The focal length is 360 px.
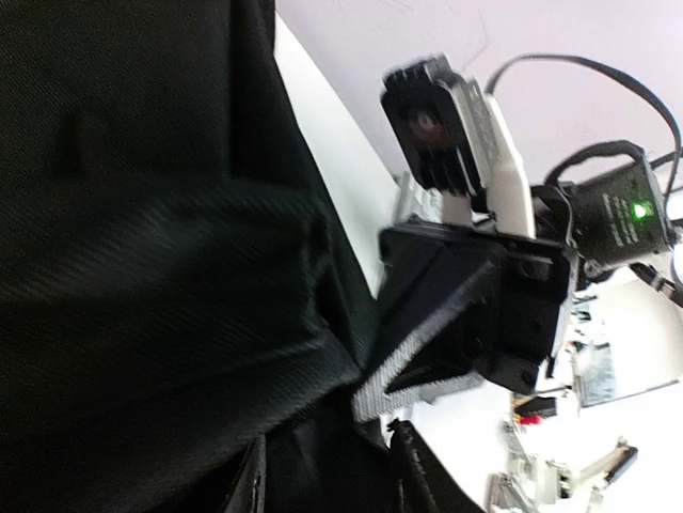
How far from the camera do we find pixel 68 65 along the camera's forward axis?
9.7cm

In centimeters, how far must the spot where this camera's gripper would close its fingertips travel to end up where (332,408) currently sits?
1.4

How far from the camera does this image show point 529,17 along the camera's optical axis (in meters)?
0.358

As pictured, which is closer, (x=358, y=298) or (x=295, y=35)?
(x=358, y=298)

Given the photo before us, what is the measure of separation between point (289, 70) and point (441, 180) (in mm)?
316

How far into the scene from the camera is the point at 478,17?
0.381 metres

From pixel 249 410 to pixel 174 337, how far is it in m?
0.028

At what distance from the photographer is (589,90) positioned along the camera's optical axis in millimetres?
390

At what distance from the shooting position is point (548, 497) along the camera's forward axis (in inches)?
25.98

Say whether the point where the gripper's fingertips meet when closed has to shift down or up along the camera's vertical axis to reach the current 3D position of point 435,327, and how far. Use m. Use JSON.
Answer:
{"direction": "up", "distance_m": 0.023}

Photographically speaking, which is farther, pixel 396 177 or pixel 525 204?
pixel 396 177

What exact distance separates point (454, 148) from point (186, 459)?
5.36 inches

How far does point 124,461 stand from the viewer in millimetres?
69

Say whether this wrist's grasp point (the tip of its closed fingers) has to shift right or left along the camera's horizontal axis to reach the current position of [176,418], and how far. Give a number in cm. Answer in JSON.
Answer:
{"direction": "left", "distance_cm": 4.0}

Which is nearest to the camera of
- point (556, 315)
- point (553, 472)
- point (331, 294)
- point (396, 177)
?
point (331, 294)

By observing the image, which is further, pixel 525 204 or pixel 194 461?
pixel 525 204

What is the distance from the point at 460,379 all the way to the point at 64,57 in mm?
208

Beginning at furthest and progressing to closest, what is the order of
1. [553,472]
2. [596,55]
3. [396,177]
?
[553,472] > [396,177] > [596,55]

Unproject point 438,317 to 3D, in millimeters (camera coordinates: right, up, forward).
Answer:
(39, -25, 130)

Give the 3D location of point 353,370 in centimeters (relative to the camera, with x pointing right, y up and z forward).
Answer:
(0.7, -3.7, 10.9)

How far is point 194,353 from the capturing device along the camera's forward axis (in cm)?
8.9

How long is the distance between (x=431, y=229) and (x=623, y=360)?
5101mm

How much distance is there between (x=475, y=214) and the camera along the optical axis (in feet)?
0.585

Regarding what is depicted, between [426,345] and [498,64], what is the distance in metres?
0.433

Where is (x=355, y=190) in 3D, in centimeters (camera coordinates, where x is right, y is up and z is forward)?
(2.8, 7.1, 43.0)

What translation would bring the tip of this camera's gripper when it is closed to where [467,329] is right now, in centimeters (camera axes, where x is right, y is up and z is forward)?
(6.0, 1.6, 5.9)

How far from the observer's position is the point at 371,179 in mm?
477
